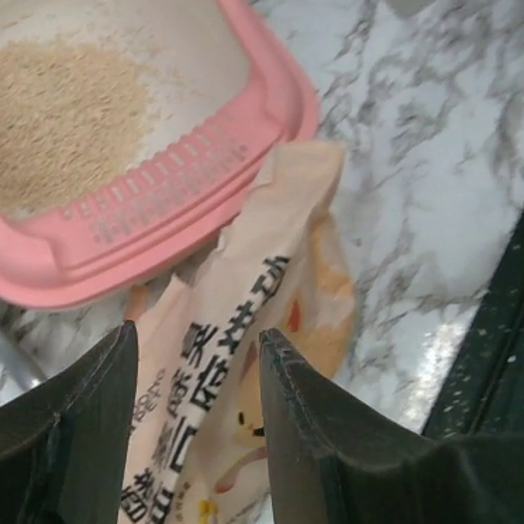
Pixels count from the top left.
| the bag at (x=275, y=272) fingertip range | 138 millimeters |
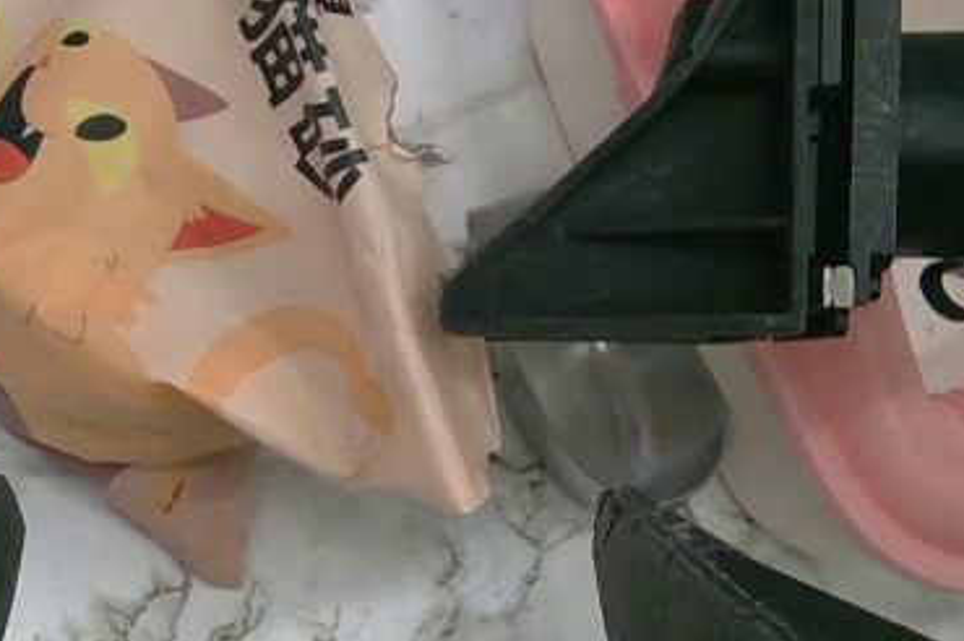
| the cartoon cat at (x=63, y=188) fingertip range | 163 millimeters |
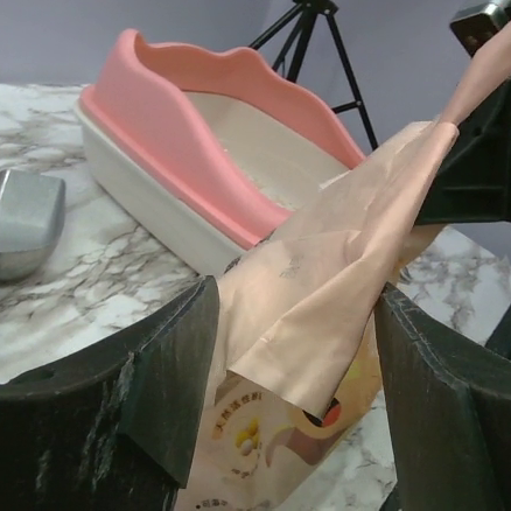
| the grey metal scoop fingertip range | 376 millimeters |
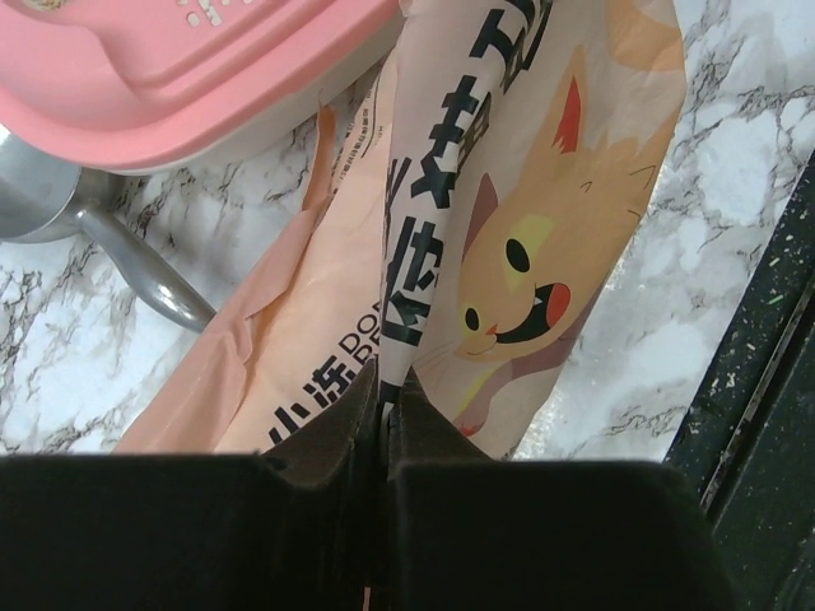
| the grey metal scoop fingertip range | 246 millimeters |
